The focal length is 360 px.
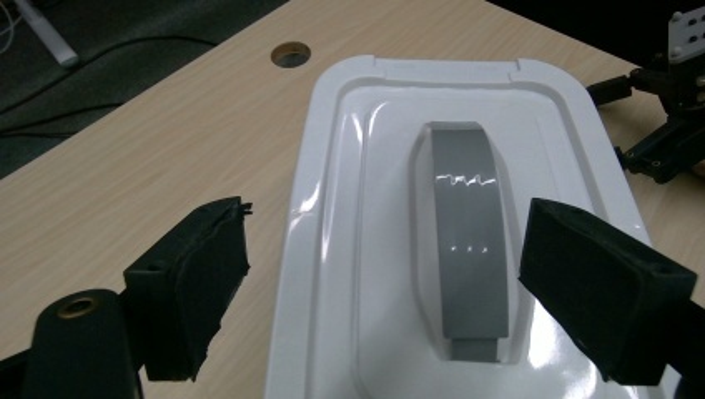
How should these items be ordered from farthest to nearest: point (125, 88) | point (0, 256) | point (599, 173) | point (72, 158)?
point (125, 88)
point (72, 158)
point (0, 256)
point (599, 173)

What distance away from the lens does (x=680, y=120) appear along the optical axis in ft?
0.942

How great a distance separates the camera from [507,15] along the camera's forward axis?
0.472 metres

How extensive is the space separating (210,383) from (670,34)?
429 mm

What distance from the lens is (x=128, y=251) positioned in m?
0.318

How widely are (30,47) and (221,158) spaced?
1.764m

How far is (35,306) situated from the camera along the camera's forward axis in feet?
0.965

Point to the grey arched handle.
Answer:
(466, 241)

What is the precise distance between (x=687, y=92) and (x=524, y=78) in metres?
0.151

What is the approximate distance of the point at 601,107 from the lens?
0.390 m

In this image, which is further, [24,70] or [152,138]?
[24,70]

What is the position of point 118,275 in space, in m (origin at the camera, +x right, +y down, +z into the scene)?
(-0.200, 0.065, 0.307)

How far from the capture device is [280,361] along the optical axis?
15.6 cm

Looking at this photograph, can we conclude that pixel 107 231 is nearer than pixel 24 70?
Yes

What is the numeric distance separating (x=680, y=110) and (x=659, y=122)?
0.107 meters

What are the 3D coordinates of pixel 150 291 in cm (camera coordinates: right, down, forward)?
(-3.6, 1.6, 6.4)

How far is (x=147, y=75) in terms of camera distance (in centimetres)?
140.0

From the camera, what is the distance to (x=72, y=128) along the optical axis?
1264 mm
